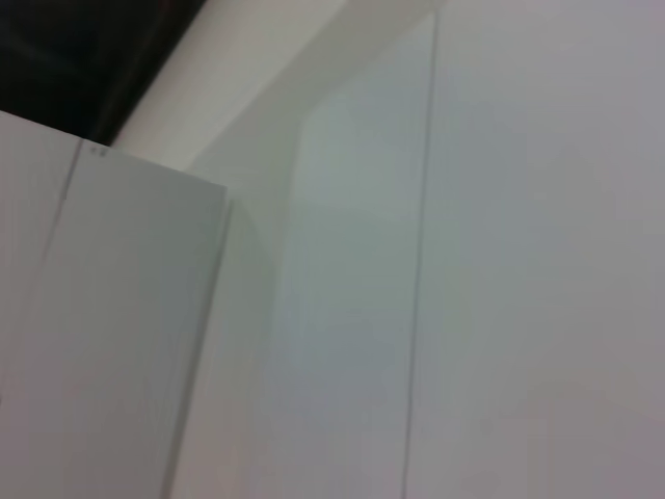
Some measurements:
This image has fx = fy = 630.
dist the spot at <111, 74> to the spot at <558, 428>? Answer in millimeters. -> 2539 mm.
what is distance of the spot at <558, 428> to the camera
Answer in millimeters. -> 534 mm.
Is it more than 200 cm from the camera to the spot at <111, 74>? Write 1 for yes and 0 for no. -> 1
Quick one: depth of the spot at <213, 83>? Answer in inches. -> 66.9 in.
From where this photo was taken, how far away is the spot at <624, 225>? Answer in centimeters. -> 54.0 cm.
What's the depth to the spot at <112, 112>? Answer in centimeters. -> 253.1 cm.
